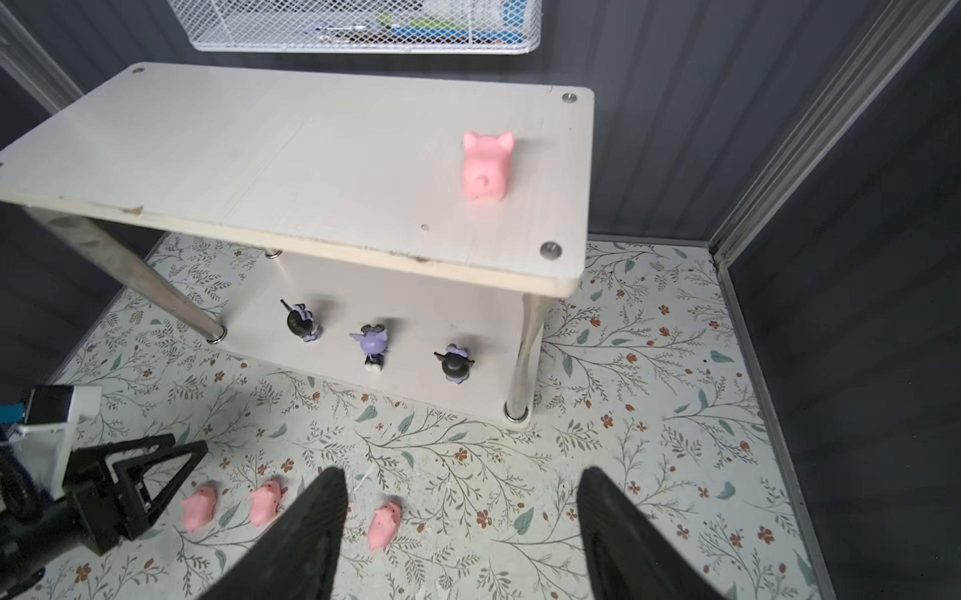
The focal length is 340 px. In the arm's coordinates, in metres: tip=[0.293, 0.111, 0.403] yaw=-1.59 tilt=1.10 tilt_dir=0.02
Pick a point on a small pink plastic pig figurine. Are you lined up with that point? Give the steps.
Small pink plastic pig figurine: pixel (488, 161)
Where the gripper would land, going straight down: (481, 539)
Error right in the image ≈ 0.017 m
Error up in the image ≈ 0.162 m
Image right, in the arm's axes = (cos(yaw), sin(yaw)) = (cos(-1.59), sin(-1.59)) = (-0.019, -1.000)
Image up, in the arm's axes = (-sin(yaw), cos(yaw)) = (1.000, -0.019)
Move = error right * image right + error up * image up = 0.017 * (-0.019, -1.000) + 0.162 * (1.000, -0.019) = (0.162, -0.020) m
Goal = tip + move = (0.293, 0.111) + (0.162, -0.020) = (0.455, 0.091) m
Distance to move = sqrt(0.162^2 + (-0.020)^2) = 0.163 m
Lined up (within 0.02 m)? 0.163 >= 0.02, so no
